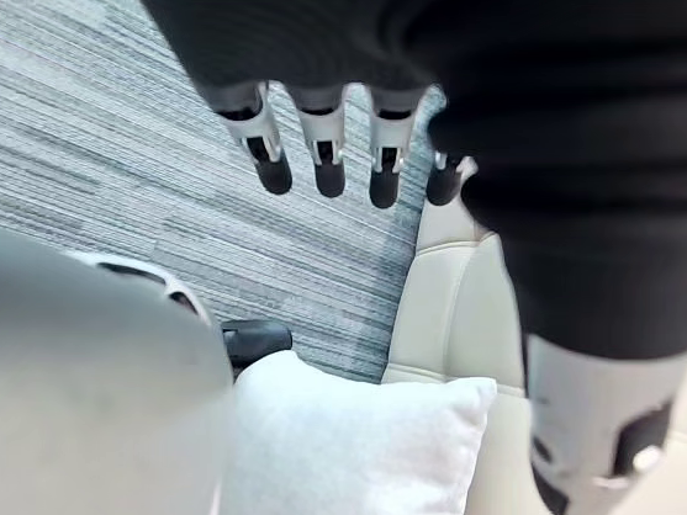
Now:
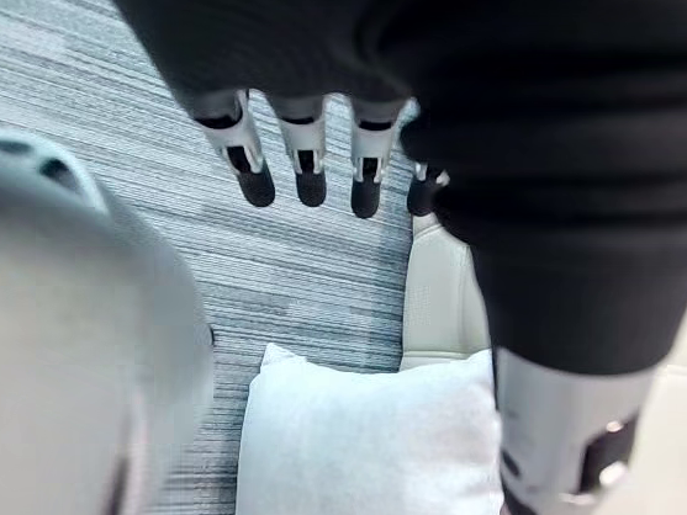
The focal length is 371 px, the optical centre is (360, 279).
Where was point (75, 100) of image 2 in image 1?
[107, 70]
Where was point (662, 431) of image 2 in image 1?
hidden
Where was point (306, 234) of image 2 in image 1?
[311, 234]
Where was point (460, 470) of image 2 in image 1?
[422, 487]
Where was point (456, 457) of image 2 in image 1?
[421, 475]
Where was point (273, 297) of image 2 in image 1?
[270, 290]
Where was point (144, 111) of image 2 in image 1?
[173, 91]
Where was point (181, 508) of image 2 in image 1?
hidden
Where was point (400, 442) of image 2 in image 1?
[369, 452]
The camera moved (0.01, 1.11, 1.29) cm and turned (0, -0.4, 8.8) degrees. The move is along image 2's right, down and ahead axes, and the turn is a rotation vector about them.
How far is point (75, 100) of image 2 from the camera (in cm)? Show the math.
Same point in image 1: (107, 70)
Lens distortion: small
With the camera's turn undone = (107, 70) rotated by (0, 0.4, -8.8) degrees = (82, 112)
Shift in y = 112 − 100 = 12 px
Pixels from centre = 112 − 279 = -167 px
Depth = (focal length × move down − pixels from centre × move ahead) / shift = (371 × 1.11 − (-167) × 1.29) / 12 = (411.81 − (-215.43)) / 12 = 627.24 / 12 = 52.3 cm
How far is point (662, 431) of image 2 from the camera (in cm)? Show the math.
Same point in image 1: hidden, so can't triangulate
Depth by eye ≈ 30.5 cm
